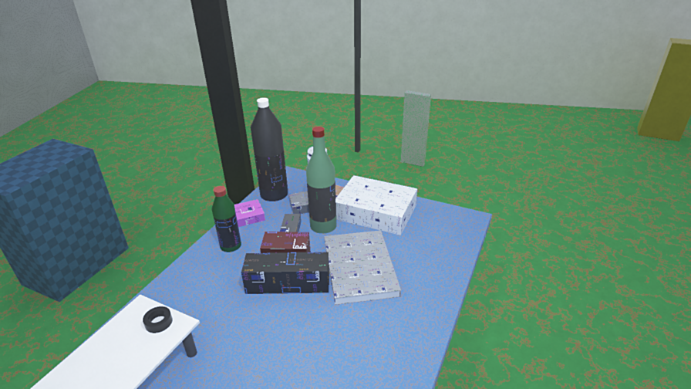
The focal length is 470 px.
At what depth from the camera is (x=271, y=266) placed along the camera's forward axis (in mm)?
1078

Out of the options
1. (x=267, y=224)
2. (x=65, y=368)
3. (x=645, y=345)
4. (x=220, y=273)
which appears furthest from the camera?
(x=645, y=345)

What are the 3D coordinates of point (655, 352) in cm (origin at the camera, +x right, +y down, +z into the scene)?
(133.9, 68.0, 200.6)

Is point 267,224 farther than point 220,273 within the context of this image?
Yes

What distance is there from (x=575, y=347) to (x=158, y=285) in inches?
69.82

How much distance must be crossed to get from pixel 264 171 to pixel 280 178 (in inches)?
2.14

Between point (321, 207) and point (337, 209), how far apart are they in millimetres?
90

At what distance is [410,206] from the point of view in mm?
1321

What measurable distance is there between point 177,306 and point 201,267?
134 millimetres

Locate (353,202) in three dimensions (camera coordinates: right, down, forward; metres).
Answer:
(0.023, 0.023, 1.304)

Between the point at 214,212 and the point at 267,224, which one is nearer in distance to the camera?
the point at 214,212

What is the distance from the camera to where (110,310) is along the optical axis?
2.255 meters

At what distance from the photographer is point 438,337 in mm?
991

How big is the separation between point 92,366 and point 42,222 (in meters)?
1.585

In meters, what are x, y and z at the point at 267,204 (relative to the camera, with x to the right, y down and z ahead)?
(-0.236, 0.029, 1.413)

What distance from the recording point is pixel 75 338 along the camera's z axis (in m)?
2.120

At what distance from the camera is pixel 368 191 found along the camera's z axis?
1351 millimetres

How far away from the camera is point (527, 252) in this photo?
2.558m

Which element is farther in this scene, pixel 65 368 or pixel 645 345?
pixel 645 345

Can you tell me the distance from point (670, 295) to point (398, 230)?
5.924 feet

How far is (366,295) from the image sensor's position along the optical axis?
1074 millimetres

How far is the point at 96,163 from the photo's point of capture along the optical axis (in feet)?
7.609

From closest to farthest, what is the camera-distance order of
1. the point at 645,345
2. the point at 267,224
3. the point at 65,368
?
the point at 65,368 → the point at 267,224 → the point at 645,345
